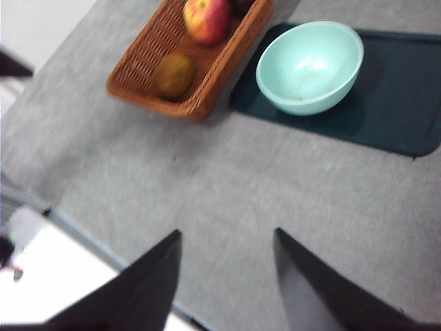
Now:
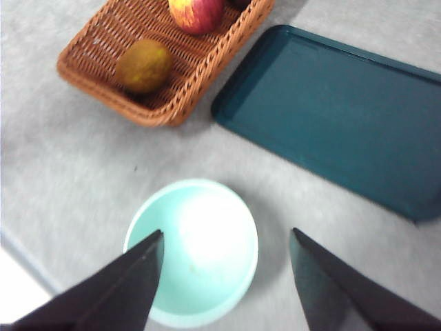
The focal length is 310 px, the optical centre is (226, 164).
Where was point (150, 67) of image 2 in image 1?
[177, 73]
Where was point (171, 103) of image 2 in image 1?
[195, 96]
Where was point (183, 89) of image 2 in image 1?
[203, 84]
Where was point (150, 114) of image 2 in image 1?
[179, 107]
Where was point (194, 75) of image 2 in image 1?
[211, 71]
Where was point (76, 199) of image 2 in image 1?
[130, 189]
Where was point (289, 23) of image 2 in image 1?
[287, 20]
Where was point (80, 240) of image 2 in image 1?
[136, 219]
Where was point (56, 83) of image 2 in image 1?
[106, 105]
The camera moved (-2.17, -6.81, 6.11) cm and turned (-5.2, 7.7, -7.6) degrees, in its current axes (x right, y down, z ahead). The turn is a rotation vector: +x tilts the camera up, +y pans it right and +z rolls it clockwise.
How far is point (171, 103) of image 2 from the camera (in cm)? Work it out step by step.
Match in image 1: (195, 96)
Lens distortion: small
With the camera's turn undone = (195, 96) rotated by (5.2, -7.7, 7.6) degrees = (163, 58)
Disparity in y = 58 - 103 = -45 px
Pixels from centre = 58 - 164 = -106 px
Depth = (focal length * move down - pixels from centre * move ahead) / disparity = (310 * (-6.81) - (-106) * 6.11) / (-45) = (-2111.1 - (-647.66)) / (-45) = -1463.44 / (-45) = 32.5 cm
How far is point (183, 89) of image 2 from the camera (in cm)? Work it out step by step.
Match in image 1: (203, 84)
Lens distortion: small
With the camera's turn undone = (203, 84) rotated by (5.2, -7.7, 7.6) degrees = (173, 46)
Disparity in y = 46 - 89 = -43 px
Pixels from centre = 46 - 164 = -118 px
Depth = (focal length * move down - pixels from centre * move ahead) / disparity = (310 * (-6.81) - (-118) * 6.11) / (-43) = (-2111.1 - (-720.98)) / (-43) = -1390.12 / (-43) = 32.3 cm
